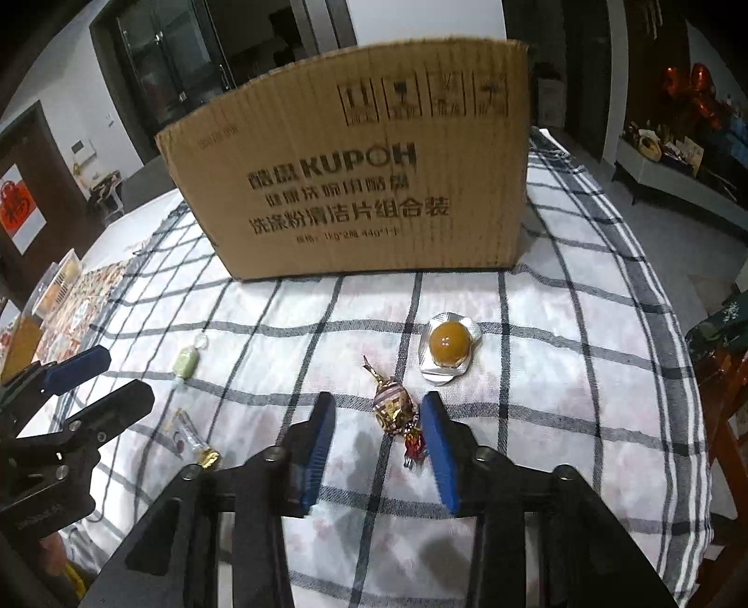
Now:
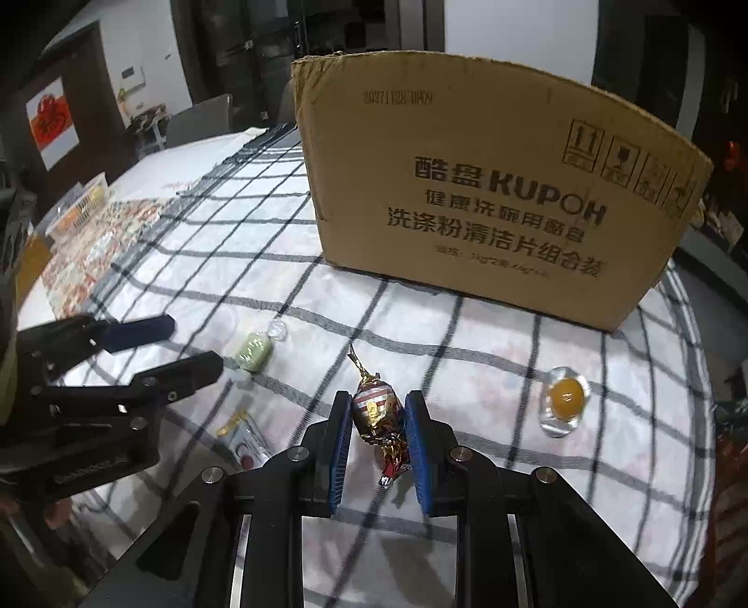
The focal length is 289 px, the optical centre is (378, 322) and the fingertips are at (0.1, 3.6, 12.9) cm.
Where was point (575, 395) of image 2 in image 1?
[456, 338]
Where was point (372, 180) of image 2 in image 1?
[230, 204]
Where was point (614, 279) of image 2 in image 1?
[469, 209]
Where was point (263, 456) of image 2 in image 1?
[190, 438]
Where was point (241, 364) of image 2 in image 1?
[177, 373]
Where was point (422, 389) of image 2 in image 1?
[304, 363]
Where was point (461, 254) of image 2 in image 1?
[316, 238]
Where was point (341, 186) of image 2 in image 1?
[216, 216]
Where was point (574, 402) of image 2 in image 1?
[456, 345]
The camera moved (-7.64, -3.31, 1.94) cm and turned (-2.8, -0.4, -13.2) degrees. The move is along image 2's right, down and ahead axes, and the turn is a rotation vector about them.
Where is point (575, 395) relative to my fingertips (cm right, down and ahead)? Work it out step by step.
Same point in image 1: (456, 338)
Lens distortion: too large to triangulate
Depth ~ 13.8 cm
Right of the camera ~ 11.7 cm
Down from the camera ~ 4.3 cm
From the fingertips = (right, down, depth) - fingertips = (11.7, 4.3, 13.8) - (0.1, 3.6, 12.9) = (11.6, 0.7, 0.9) cm
Between the fingers? no
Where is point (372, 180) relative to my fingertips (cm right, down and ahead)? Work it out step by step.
Same point in image 1: (230, 204)
Lens distortion: too large to triangulate
Depth ~ 14.6 cm
Right of the camera ~ -0.3 cm
Down from the camera ~ -7.8 cm
From the fingertips = (right, down, depth) - fingertips = (-0.3, -7.8, 14.6) - (0.1, 3.6, 12.9) = (-0.4, -11.4, 1.7) cm
Between the fingers? no
